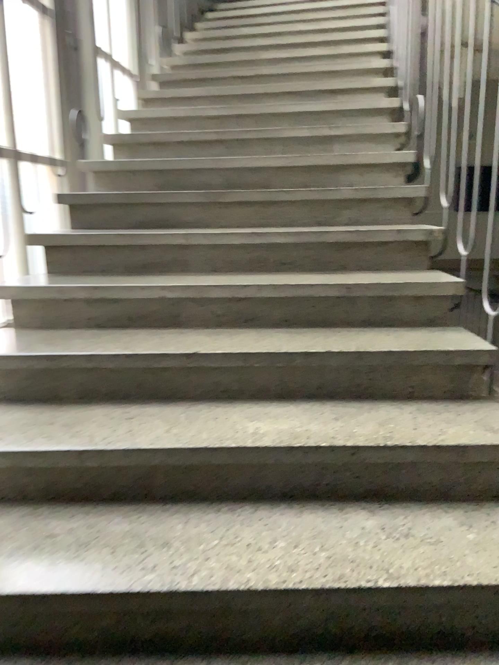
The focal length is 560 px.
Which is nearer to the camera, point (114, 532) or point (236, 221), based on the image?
point (114, 532)

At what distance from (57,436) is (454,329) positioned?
1258 mm

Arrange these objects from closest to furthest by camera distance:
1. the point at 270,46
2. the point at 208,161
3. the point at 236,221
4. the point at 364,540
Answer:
the point at 364,540, the point at 236,221, the point at 208,161, the point at 270,46

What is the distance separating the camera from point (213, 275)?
212 cm

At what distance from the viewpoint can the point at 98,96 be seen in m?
3.42

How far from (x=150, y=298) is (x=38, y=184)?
1.27 metres

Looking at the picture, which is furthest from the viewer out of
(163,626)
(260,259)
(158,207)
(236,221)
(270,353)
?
(158,207)

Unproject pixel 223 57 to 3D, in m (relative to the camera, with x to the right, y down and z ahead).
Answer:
(-0.18, -1.96, 4.07)

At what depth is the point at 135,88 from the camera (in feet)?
11.7

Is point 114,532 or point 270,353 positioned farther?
point 270,353

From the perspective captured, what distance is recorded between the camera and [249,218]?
91.0 inches

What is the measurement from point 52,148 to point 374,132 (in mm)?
1654

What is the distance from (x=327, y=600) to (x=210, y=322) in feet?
3.44

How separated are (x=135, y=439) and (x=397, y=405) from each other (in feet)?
2.44

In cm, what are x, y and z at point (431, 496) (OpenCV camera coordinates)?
(46, 43, 140)

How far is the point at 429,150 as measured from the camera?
7.70 feet

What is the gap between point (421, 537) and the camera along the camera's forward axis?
1.23 m

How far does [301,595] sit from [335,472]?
363 millimetres

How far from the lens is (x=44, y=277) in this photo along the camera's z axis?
7.31 ft

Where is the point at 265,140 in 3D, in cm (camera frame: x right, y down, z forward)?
(9, -98, 294)

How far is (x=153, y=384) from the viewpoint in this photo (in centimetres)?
168

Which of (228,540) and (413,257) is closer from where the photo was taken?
(228,540)

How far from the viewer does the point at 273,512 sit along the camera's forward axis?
4.43 ft
